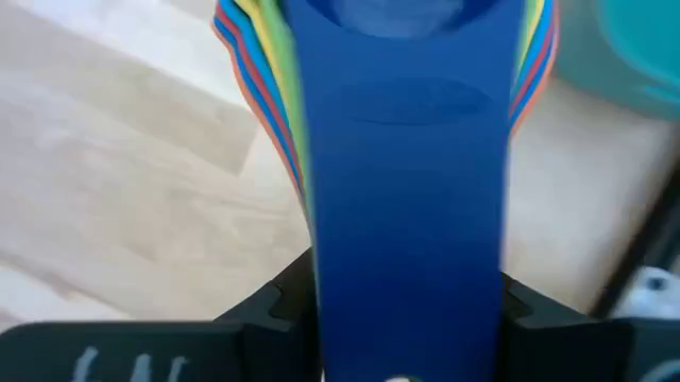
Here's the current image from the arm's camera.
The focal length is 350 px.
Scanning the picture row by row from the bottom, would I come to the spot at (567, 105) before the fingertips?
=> No.
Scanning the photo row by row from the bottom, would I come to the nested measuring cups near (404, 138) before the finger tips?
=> No.
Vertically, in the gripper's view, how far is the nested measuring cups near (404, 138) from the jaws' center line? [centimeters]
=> Up 4.4 centimeters.
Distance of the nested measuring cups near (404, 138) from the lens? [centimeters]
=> ~5.9 centimeters.
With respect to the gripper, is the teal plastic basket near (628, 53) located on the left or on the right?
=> Right.
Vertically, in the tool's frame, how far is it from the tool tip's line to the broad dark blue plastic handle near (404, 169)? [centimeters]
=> Up 3.9 centimeters.
